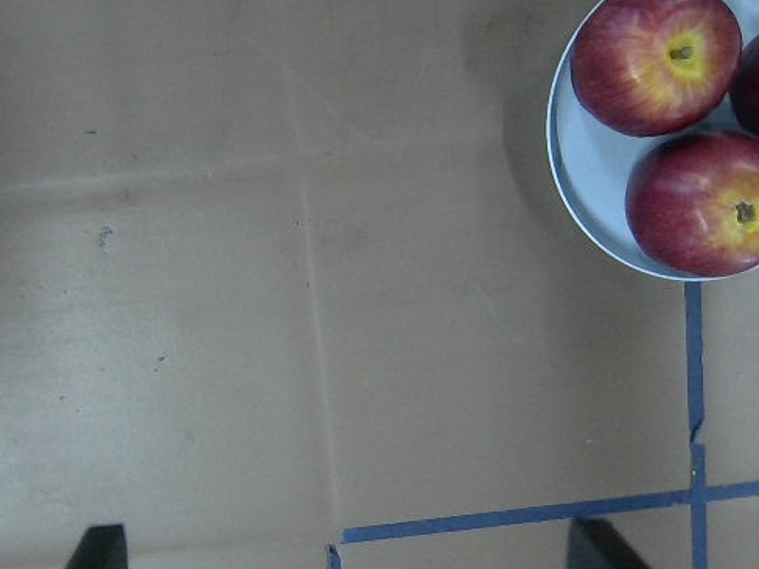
To widen the gap from the plate at <591, 157>, which vertical direction should the gripper move in the picture? down
Does a forward move of 100 mm leave the gripper's fingertips short of the plate at <591, 157>? Write 1 for yes and 0 for no. 1
Would the gripper be moving away from the plate at <591, 157> if it shifted to the right? Write 1 for yes and 0 for no. 0
